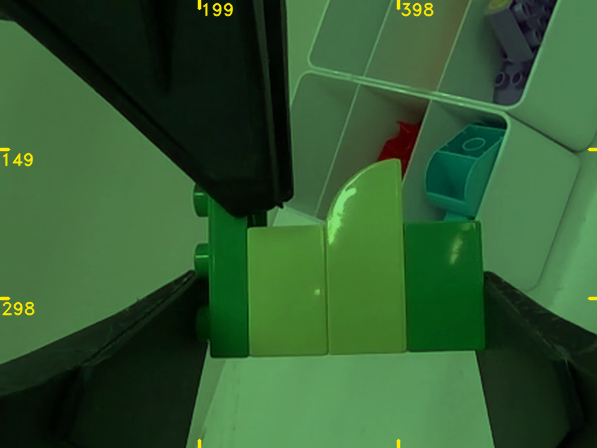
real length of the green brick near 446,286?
1.2 inches
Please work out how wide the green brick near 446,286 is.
0.7 inches
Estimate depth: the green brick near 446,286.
5.0 inches
